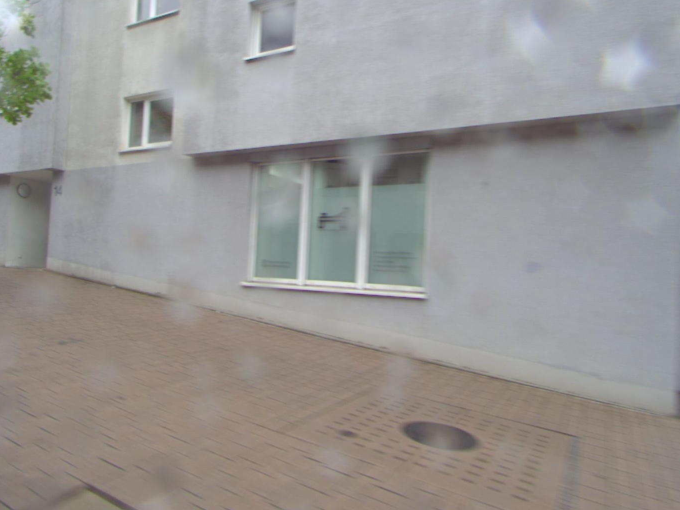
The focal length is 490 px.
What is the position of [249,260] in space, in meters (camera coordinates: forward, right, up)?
(9.00, -1.66, -0.10)

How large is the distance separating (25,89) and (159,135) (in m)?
3.11

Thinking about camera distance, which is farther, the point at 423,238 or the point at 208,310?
the point at 208,310

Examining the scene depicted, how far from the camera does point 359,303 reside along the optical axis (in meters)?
7.84

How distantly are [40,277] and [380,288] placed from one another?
25.4 feet

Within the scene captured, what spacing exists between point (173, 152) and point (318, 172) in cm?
334

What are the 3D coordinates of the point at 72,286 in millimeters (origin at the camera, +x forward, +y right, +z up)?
(9848, -5482, -614)

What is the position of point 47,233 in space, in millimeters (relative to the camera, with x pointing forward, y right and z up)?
(13543, -8284, 579)

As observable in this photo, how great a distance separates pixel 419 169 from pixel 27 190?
10482 mm

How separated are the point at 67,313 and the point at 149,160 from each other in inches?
160

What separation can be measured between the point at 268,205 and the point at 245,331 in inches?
94.8

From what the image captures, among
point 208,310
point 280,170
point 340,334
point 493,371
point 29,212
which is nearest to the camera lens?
point 493,371

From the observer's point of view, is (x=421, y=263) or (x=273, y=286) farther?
(x=273, y=286)

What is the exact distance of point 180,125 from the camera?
9.88 metres

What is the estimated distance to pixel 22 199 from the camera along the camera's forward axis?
12955 millimetres

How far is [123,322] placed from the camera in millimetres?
7149

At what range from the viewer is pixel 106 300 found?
8711 mm

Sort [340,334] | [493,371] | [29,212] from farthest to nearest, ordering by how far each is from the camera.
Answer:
1. [29,212]
2. [340,334]
3. [493,371]

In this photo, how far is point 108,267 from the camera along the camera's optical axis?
34.9 feet

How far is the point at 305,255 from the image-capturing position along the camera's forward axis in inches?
334

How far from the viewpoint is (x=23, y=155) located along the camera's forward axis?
467 inches

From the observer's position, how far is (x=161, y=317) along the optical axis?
791cm

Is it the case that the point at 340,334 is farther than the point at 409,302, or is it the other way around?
the point at 340,334
